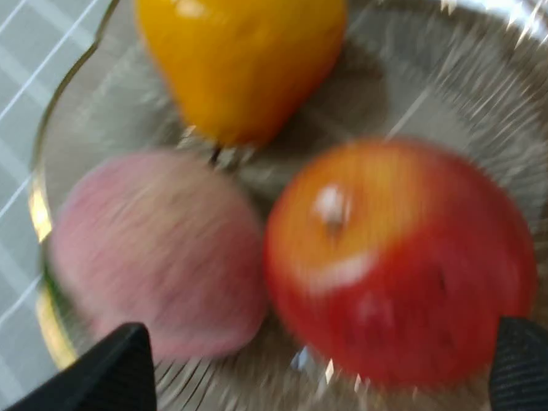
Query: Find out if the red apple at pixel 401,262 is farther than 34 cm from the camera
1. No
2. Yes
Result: 1. No
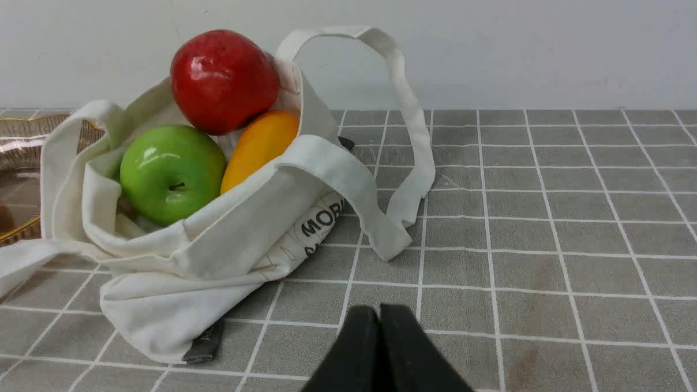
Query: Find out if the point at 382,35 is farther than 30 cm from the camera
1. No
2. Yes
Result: 2. Yes
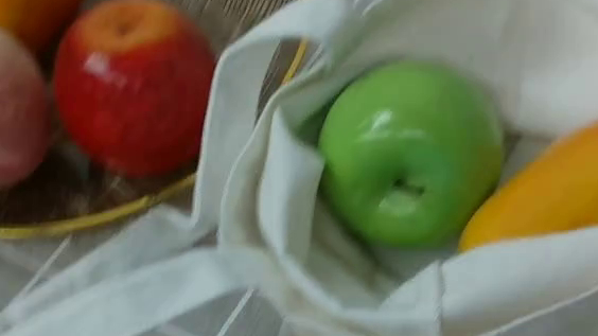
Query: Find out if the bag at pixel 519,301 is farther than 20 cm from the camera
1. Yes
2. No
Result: 1. Yes
